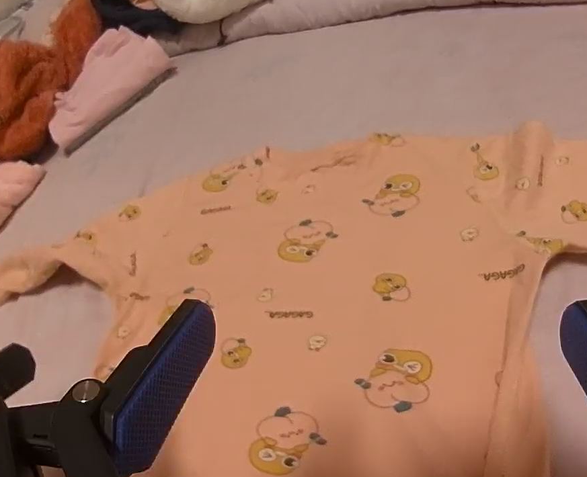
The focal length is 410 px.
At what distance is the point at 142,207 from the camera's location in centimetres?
44.2

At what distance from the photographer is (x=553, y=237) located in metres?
0.249

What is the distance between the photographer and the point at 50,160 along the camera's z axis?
0.647 metres

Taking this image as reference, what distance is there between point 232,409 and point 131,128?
1.613ft

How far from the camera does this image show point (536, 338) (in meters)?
0.219

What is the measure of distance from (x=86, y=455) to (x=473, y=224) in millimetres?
289

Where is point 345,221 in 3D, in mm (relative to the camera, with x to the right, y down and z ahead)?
(42, -14, 335)

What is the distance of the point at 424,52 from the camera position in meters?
0.487

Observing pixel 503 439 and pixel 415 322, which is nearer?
pixel 503 439

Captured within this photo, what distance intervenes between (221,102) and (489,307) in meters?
0.457

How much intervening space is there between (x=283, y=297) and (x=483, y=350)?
0.145m

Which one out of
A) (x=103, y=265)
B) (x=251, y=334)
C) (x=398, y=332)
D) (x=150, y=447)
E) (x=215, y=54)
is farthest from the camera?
(x=215, y=54)

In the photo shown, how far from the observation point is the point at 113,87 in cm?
63.0

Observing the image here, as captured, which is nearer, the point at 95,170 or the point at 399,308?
the point at 399,308

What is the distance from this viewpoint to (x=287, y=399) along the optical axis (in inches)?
9.92

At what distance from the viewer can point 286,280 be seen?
31.6 cm

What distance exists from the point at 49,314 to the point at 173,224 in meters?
0.174

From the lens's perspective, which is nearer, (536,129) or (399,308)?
(399,308)

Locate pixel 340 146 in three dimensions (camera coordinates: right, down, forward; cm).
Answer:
(4.5, -9.1, 40.1)

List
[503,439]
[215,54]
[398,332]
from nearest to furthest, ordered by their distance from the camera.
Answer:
[503,439], [398,332], [215,54]

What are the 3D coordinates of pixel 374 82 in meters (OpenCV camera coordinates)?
(0.095, -0.189, 0.474)

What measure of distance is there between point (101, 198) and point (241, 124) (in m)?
0.207

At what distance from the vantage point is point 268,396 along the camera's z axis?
0.845 ft
